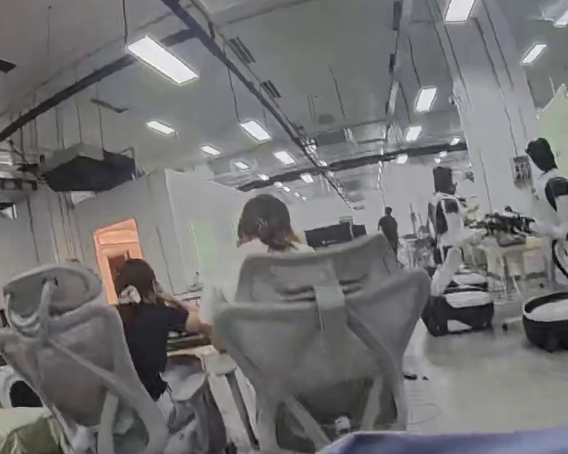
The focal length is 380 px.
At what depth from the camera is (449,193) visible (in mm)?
3388

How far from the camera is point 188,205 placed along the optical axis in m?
6.902

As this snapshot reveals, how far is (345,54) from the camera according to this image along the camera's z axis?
700.4 centimetres

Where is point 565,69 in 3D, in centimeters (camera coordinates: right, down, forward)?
(502.9, -330.8, 565.2)

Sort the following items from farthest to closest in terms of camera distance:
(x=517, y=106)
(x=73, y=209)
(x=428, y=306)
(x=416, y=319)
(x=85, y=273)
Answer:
(x=73, y=209)
(x=517, y=106)
(x=428, y=306)
(x=85, y=273)
(x=416, y=319)

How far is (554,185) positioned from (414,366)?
1686 millimetres

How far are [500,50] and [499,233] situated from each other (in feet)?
12.256

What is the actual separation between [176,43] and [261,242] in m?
3.690

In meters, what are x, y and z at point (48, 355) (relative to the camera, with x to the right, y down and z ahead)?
(-0.708, 0.338, 0.959)

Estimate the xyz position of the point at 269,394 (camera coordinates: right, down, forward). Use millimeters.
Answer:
(-41, 431, 927)

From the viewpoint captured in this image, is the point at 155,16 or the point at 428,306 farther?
the point at 155,16

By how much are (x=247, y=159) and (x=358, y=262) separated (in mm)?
7629

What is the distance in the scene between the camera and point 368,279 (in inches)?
32.32

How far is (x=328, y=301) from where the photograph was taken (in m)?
0.773

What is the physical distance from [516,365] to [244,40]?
6.408m

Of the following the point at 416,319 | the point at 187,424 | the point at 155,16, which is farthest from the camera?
the point at 155,16

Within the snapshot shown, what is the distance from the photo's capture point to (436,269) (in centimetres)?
344.4

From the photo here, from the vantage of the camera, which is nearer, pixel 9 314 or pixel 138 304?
pixel 9 314

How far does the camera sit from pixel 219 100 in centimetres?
729.6

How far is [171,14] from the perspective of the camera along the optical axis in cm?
424.1

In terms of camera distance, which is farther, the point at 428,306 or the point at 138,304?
the point at 428,306

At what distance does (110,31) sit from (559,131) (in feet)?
17.710

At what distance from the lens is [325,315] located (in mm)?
779
